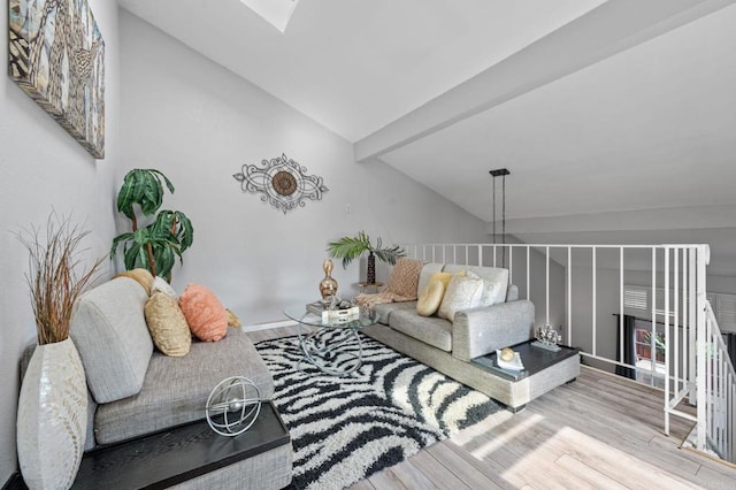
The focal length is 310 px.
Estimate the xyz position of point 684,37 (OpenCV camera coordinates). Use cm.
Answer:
(195, -128, 192)

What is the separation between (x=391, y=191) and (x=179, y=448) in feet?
13.6

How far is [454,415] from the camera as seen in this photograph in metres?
1.88

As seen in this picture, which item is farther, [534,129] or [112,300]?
[534,129]

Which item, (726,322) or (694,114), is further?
(726,322)

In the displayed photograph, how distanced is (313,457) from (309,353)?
1335 mm

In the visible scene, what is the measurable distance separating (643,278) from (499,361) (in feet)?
15.8

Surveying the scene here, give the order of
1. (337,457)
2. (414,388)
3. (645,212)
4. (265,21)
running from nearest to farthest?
(337,457), (414,388), (265,21), (645,212)

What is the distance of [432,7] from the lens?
2.18m

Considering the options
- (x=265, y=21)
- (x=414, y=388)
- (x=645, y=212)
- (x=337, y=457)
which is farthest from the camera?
(x=645, y=212)

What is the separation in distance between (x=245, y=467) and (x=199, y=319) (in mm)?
1027

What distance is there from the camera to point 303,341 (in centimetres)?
300

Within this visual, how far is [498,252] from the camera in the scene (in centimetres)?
623

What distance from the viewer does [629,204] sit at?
3748 millimetres

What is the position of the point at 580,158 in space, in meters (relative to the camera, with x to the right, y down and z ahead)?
(2.22, -0.91, 3.26)

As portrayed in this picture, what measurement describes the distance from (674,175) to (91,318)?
4.56 m

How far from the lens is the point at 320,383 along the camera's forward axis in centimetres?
226

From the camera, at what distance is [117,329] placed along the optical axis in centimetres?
126

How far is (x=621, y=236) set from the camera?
4.36 metres

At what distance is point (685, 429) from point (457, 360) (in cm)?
125

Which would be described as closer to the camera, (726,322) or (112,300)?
(112,300)

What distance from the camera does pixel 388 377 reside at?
236 cm

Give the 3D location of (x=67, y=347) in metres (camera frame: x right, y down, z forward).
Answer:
(-0.96, 0.33, 0.99)
